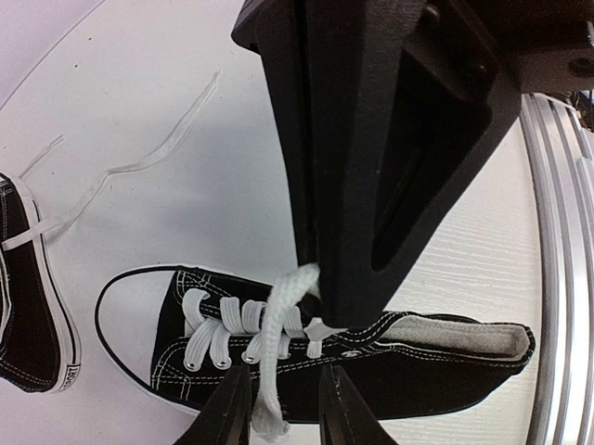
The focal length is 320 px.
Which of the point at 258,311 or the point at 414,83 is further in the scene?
the point at 258,311

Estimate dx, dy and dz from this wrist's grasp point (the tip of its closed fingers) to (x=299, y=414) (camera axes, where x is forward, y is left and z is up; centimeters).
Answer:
(5.2, -0.5, -5.3)

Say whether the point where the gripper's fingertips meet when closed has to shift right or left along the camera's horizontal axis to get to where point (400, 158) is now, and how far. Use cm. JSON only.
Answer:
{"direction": "right", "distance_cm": 3.1}

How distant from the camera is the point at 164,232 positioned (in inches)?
8.97

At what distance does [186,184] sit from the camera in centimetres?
24.5

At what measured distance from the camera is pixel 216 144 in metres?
0.263

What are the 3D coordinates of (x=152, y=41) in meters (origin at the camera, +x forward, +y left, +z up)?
(0.354, 0.184, 0.237)

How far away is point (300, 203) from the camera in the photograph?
6.8 centimetres

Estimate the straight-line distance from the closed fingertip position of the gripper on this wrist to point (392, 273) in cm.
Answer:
5.1

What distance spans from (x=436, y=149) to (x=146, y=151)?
0.844ft

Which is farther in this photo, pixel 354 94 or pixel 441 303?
pixel 441 303

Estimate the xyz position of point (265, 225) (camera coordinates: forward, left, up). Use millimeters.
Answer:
(227, 17, -6)

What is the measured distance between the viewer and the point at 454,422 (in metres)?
0.157

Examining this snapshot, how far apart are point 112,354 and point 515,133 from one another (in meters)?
0.393

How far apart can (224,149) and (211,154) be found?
0.012 metres

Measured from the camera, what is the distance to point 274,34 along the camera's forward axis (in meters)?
0.067

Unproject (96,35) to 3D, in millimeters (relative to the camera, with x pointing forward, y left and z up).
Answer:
(389, 313, 295)

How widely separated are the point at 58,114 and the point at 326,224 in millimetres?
401

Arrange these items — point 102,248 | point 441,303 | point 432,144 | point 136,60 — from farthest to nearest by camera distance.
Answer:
point 136,60 → point 102,248 → point 441,303 → point 432,144

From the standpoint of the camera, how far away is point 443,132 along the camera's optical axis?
0.075 m

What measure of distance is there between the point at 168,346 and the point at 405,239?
0.138m

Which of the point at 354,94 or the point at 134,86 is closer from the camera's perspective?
the point at 354,94

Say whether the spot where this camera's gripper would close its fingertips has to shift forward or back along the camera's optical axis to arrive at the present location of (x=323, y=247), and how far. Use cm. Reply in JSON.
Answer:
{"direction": "back", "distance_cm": 3.0}

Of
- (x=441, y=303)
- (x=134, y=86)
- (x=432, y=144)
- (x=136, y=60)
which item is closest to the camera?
(x=432, y=144)

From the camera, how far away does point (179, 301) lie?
15.7 centimetres

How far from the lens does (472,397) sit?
0.135 m

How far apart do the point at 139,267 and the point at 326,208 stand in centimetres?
19.9
